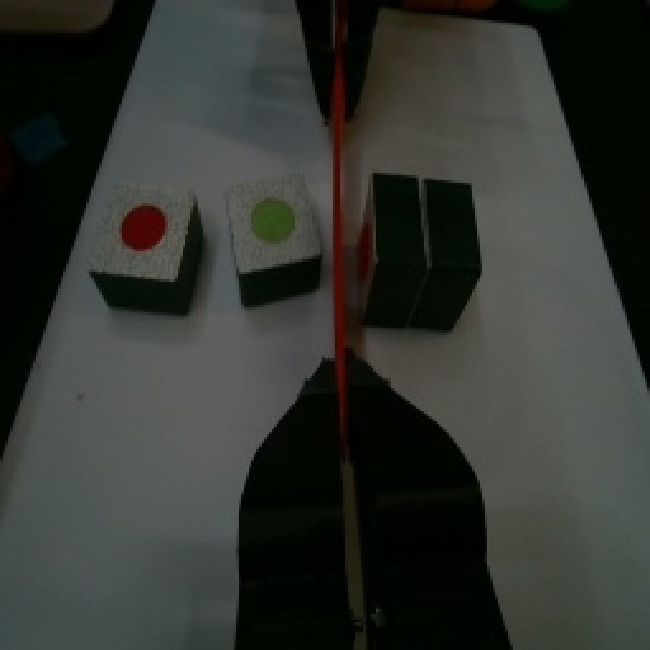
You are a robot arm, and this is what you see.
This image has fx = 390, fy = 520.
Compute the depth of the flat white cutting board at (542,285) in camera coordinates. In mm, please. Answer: 197 millimeters
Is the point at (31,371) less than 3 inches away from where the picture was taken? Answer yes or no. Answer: No
